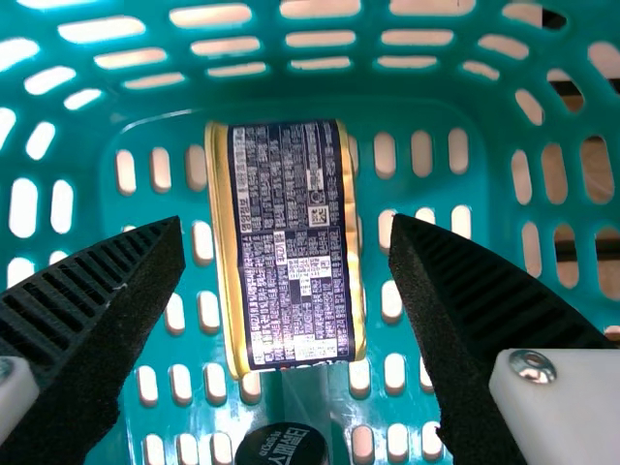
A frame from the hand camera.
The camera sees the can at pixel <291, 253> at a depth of 14.1 cm.
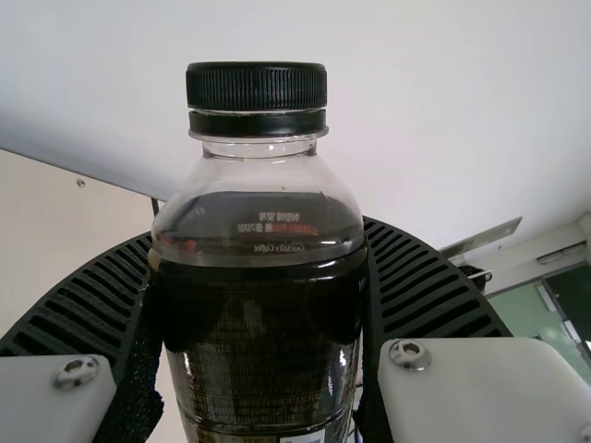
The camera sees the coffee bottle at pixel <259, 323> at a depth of 8.6 cm.
